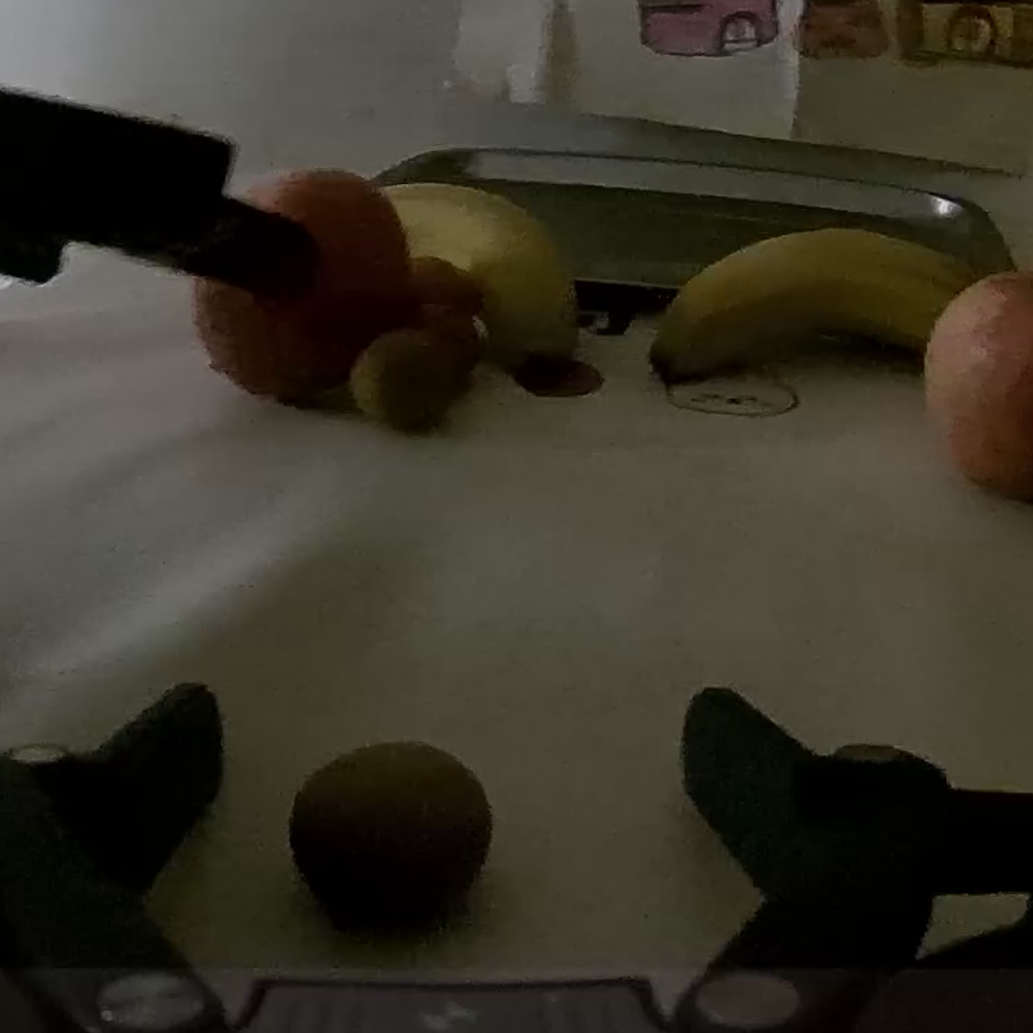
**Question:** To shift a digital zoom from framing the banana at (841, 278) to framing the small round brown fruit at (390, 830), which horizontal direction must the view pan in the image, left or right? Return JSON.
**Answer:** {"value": "left"}

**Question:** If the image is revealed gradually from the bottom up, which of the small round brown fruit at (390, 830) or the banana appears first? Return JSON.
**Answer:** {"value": "the small round brown fruit"}

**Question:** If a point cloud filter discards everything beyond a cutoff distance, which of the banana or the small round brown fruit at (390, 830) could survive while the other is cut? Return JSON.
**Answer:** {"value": "the small round brown fruit"}

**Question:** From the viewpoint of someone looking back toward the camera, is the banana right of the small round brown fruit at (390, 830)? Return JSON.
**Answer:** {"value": "no"}

